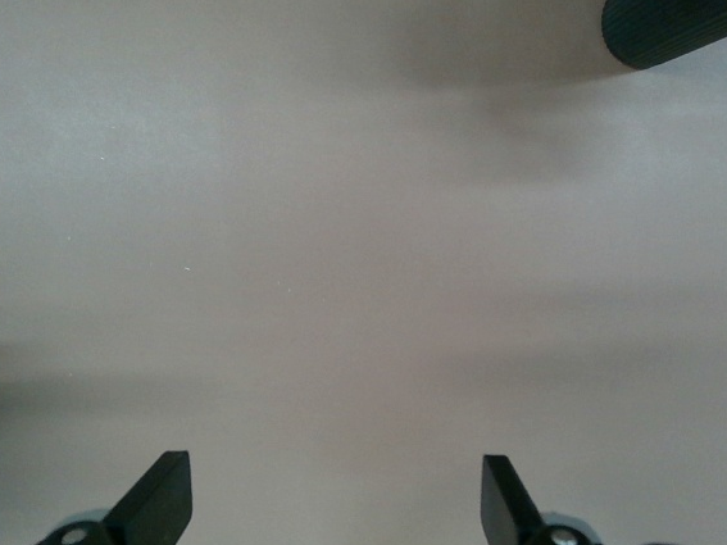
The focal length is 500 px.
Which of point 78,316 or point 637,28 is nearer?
point 637,28

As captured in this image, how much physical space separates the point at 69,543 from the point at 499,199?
0.504 metres

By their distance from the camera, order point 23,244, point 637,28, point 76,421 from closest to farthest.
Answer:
point 637,28
point 23,244
point 76,421

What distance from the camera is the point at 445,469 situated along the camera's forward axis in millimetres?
599

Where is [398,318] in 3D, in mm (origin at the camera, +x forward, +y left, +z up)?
(566, -40, -53)

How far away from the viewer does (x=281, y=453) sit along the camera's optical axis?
594mm

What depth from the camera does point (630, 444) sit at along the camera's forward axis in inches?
23.46

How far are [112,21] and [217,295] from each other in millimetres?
299

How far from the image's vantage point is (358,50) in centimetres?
51.7

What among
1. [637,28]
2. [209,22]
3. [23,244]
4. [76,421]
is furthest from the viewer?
[76,421]

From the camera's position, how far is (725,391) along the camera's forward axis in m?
0.586

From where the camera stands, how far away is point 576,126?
1.744 ft

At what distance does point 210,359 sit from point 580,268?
1.428ft

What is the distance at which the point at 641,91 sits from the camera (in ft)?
1.726

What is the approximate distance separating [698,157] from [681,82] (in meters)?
0.082

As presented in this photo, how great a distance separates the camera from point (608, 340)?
0.573 m

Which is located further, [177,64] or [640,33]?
[177,64]

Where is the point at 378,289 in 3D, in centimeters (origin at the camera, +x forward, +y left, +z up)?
(56.0, -1.8, -1.9)

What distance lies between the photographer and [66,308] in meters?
0.560

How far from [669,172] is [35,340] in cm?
73.8

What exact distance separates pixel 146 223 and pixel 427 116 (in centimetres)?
32.5

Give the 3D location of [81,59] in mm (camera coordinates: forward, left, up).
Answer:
(516, 289, 218)

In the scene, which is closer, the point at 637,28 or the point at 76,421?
the point at 637,28
